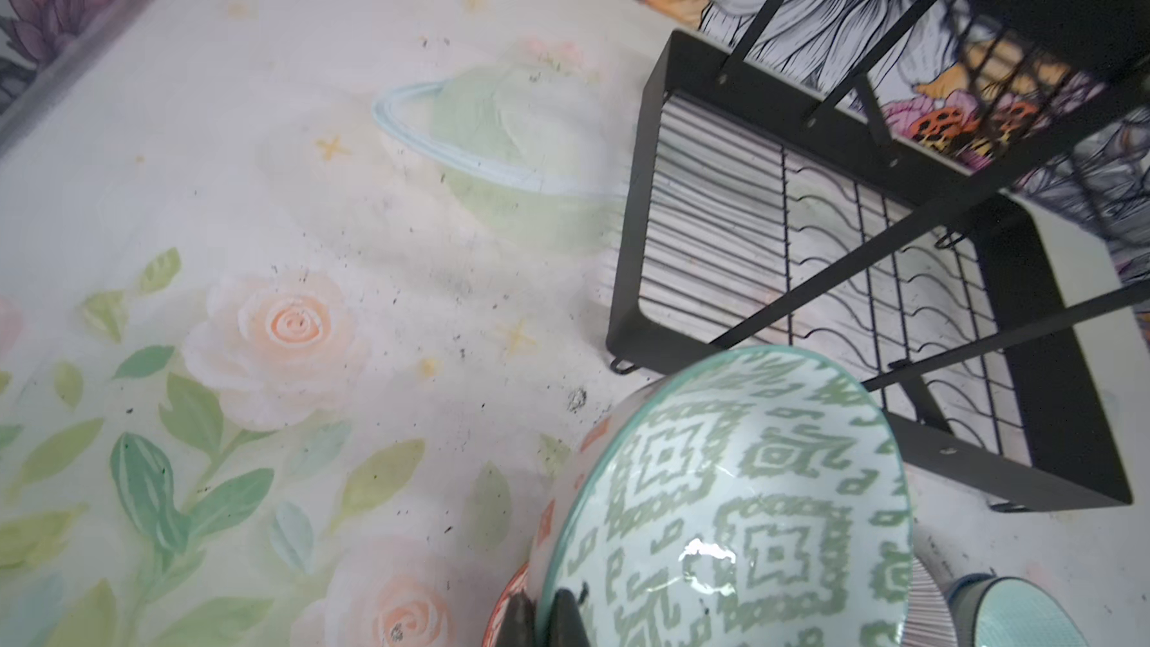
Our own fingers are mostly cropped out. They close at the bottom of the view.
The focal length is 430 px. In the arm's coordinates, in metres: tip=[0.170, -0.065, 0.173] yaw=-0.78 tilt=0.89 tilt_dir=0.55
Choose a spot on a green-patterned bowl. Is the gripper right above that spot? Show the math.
Green-patterned bowl: pixel (735, 568)
Where the gripper would land: (453, 587)
Gap right in the image ≈ 0.077 m
Gap up in the image ≈ 0.009 m
Image right, in the arm's axes = (cos(yaw), sin(yaw)) = (cos(-0.78), sin(-0.78)) = (0.711, -0.703)
Image up, in the arm's axes = (-sin(yaw), cos(yaw)) = (0.703, 0.711)
Move = gap right × image right + gap up × image up = 0.077 × (0.711, -0.703) + 0.009 × (0.703, 0.711) = (0.061, -0.048) m
Target = tip + move = (0.170, -0.065) + (0.061, -0.048) = (0.231, -0.113) m
Length of the move = √(0.061² + (-0.048)²) = 0.078 m
Lined up (within 0.02 m)? 0.078 ≥ 0.02, so no
